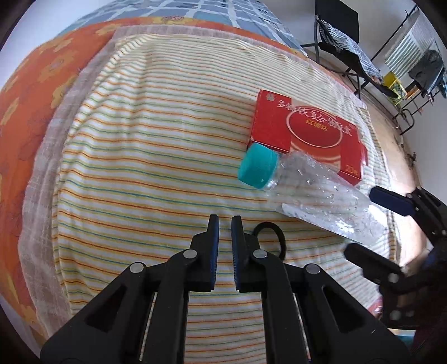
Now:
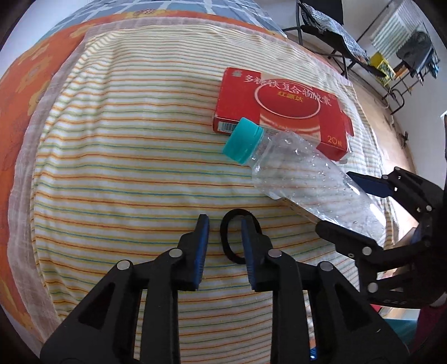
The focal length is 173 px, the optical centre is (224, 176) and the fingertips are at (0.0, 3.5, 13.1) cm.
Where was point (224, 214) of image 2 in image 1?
[255, 226]
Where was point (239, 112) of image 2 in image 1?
[271, 136]
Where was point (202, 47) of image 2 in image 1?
[234, 63]
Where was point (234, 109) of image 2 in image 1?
[267, 133]
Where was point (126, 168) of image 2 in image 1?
[166, 177]
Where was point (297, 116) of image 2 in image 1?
[322, 145]
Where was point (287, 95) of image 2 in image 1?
[314, 124]
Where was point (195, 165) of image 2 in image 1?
[232, 180]
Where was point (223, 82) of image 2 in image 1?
[257, 104]
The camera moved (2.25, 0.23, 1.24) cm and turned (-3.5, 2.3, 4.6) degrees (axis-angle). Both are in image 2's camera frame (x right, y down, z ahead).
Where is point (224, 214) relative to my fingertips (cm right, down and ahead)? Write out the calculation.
Match in image 1: (255, 226)
Lens distortion: small
With the camera's turn undone = (255, 226) rotated by (3.5, -2.3, -4.6) degrees = (251, 212)
Parallax in x = 251 - 224 = 27 px
Pixels from centre = 251 - 224 = 27 px
Depth = (focal length * move right - pixels from centre * move ahead) / parallax = (173 * 2.25 - 27 * 1.24) / 27 = (389.25 - 33.48) / 27 = 355.77 / 27 = 13.2 cm
Right of the camera = (x - centre x) * depth / focal length = (224 - 224) * 13.2 / 173 = 0.0 cm
Down from the camera = (y - centre y) * depth / focal length = (214 - 176) * 13.2 / 173 = 2.9 cm
Offset = (right, down, depth) - fingertips = (0.0, 2.9, 13.2) - (0.0, 3.5, 13.1) = (0.0, -0.6, 0.1) cm
If I closed now, would that point be between the fingertips? yes
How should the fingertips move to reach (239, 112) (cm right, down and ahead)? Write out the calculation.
Match in image 1: (271, 136)
Lens distortion: too large to triangulate
Depth ~ 13.3 cm
Right of the camera ~ 1.2 cm
Down from the camera ~ -5.2 cm
Offset = (right, down, depth) - fingertips = (1.2, -5.2, 13.3) - (0.0, 3.5, 13.1) = (1.2, -8.7, 0.2) cm
If I closed now, would that point be between the fingertips? no
